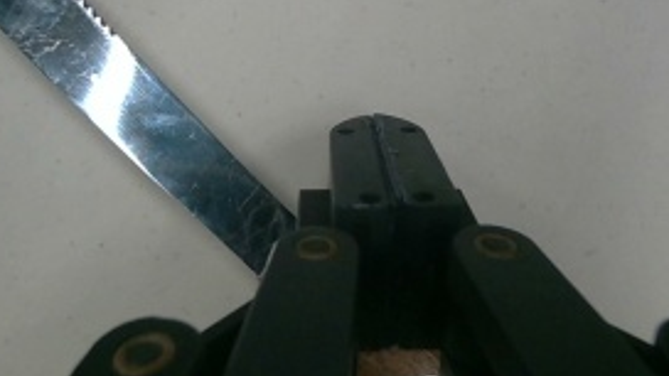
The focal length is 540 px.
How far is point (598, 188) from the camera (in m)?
0.13
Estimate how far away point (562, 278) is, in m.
0.06
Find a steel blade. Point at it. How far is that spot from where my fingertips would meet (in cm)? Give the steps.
Where the fingertips would meet: at (375, 158), depth ≈ 11.4 cm
Steel blade: at (45, 18), depth ≈ 10.8 cm
Ahead = object depth - fingertip depth = 10.8 - 11.4 = -0.6 cm
Right of the fingertips ≈ -6.8 cm
Down from the fingertips ≈ -2.9 cm
Straight-line distance = √(ahead² + right² + down²) = √((-0.6)² + (-6.8)² + (-2.9)²) = 7.4 cm
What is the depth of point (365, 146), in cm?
9.1
